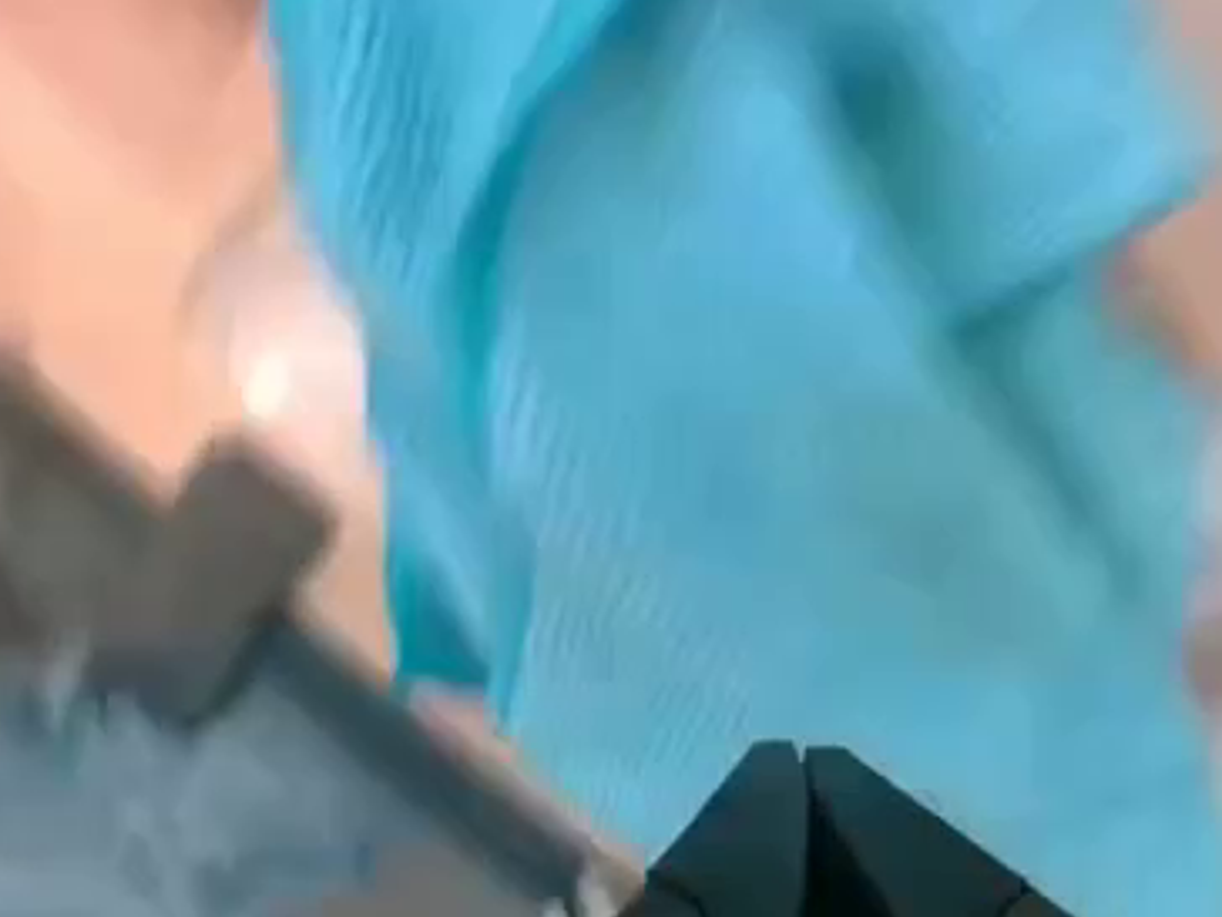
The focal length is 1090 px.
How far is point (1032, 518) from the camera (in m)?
0.17
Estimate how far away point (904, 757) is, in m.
0.18
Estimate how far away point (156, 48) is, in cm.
17.3
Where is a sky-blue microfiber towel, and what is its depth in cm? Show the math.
Location: (790, 431)
Edge pixels: (392, 496), (1200, 454)
Size in pixels = sqrt((1200 - 392)^2 + (496 - 454)^2) = 809 px
True size: about 12.9 cm
Depth = focal length * true size / size in pixels = 1090 * 12.9 / 809 = 17.4 cm
